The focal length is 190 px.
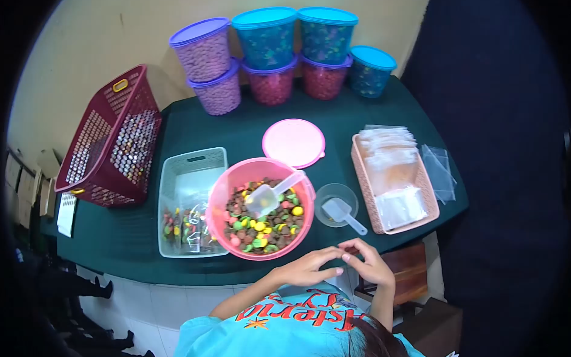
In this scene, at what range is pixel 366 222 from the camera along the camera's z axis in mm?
482

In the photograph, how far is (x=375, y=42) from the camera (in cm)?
59.5

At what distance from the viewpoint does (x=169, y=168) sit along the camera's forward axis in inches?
21.12

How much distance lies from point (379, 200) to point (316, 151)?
250 mm

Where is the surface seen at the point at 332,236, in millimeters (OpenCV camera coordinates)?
(134, 168, 509)

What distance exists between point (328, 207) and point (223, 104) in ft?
1.735

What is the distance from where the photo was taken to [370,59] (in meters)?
0.583

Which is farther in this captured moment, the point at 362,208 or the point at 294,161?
the point at 294,161

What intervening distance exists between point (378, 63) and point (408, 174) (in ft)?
1.498

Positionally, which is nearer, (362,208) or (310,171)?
(362,208)

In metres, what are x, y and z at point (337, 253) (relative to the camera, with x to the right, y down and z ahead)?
(0.094, 0.138, 0.313)

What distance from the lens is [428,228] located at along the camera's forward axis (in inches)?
17.98

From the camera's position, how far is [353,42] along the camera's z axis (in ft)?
2.034

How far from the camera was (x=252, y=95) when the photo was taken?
689mm

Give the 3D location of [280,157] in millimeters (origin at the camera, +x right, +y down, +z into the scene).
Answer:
(-14, -65, 576)

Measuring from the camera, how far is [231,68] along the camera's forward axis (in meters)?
0.557

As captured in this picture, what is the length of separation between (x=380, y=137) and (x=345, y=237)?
31.2cm

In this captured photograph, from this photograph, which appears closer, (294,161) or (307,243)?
(307,243)

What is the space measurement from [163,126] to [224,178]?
519 mm

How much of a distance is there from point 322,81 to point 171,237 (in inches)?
29.29

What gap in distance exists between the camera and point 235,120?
72.6cm
